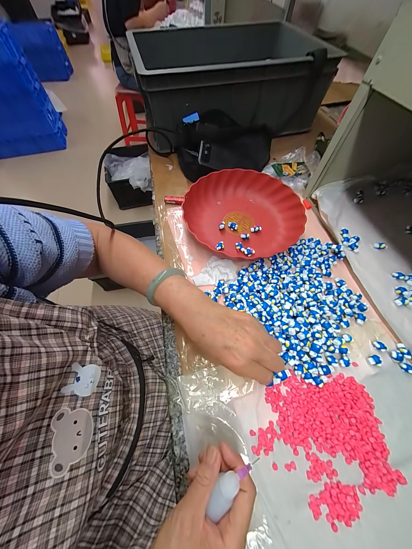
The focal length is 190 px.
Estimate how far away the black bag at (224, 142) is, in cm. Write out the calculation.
Edges: (177, 148), (270, 148)
Actual size ≈ 24.0 cm
Size in the image = 270 - 177 = 93 px
Depth = focal length × actual size / size in the image = 190 × 24.0 / 93 = 49.0 cm
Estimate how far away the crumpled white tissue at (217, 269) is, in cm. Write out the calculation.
Edges: (193, 276), (237, 272)
Actual size ≈ 8.4 cm
Size in the image = √((237 - 193)² + (276 - 272)²) = 44 px
Depth = focal length × actual size / size in the image = 190 × 8.4 / 44 = 36.3 cm
